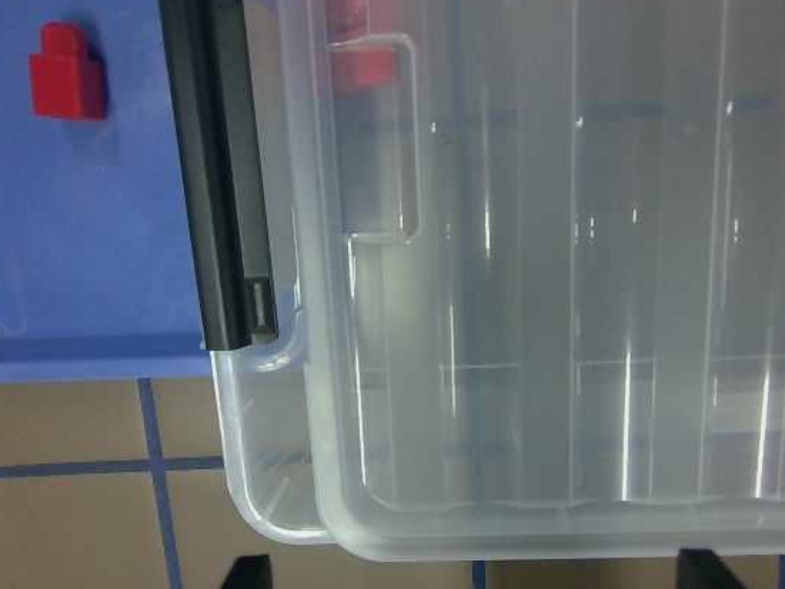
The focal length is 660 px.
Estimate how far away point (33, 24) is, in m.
0.411
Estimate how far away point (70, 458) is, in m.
0.479
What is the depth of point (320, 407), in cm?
28.9
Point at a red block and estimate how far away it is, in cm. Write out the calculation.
Location: (69, 84)
Edge pixels: (68, 22), (68, 119)
Size in the image = 119 − 22 = 97 px
Physical size ≈ 5.9 cm
Depth = focal length × physical size / size in the image = 660 × 5.9 / 97 = 40.1 cm
